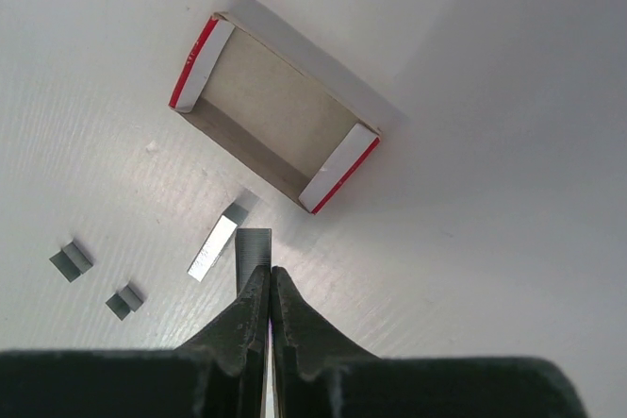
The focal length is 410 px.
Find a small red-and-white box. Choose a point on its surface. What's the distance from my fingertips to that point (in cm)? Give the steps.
Where the fingertips would meet: pixel (269, 273), depth ≈ 14.9 cm
Small red-and-white box: pixel (266, 93), depth ≈ 14.5 cm
Ahead = object depth - fingertip depth = 14.5 - 14.9 = -0.4 cm
Right of the fingertips ≈ -0.1 cm
Down from the fingertips ≈ -6.5 cm
Total distance = √(ahead² + right² + down²) = √((-0.4)² + (-0.1)² + (-6.5)²) = 6.5 cm
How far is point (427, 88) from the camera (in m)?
0.13
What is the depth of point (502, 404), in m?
0.03
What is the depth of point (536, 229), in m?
0.14
